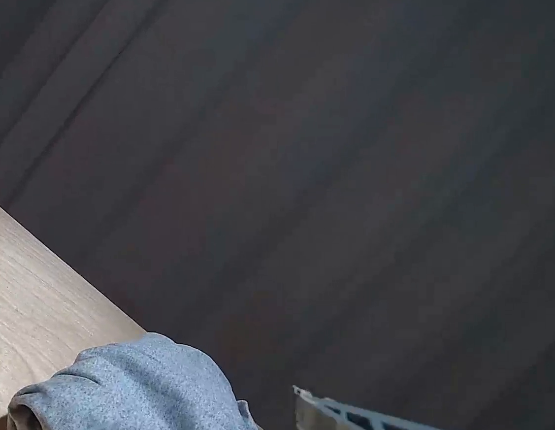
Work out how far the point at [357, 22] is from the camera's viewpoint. approx. 933 mm
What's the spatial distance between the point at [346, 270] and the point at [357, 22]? approx. 463 mm
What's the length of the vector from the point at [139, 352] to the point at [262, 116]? approx. 692 mm
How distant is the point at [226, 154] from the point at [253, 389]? approx. 502 mm
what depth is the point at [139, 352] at approx. 304 mm
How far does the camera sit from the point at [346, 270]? approx. 1002 mm
